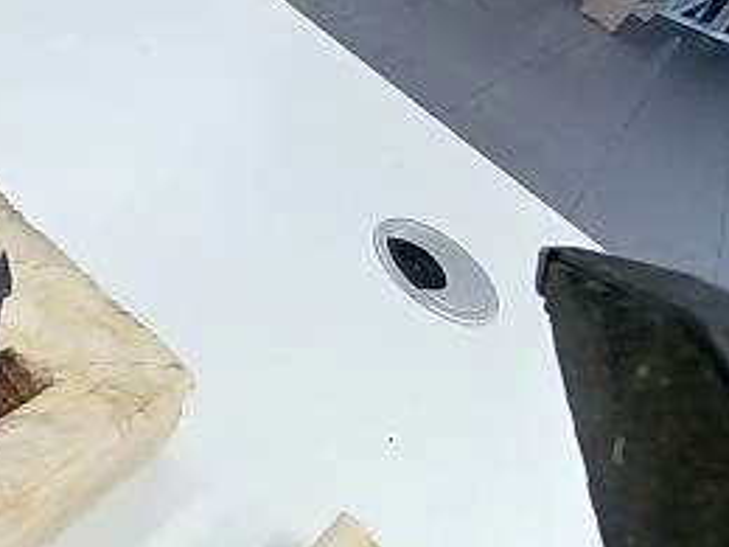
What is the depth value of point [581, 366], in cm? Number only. 9.3
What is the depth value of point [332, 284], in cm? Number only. 30.0
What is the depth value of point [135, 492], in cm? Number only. 19.8
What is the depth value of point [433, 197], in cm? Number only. 38.8
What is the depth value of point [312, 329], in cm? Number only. 27.7
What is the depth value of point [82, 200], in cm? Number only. 26.0
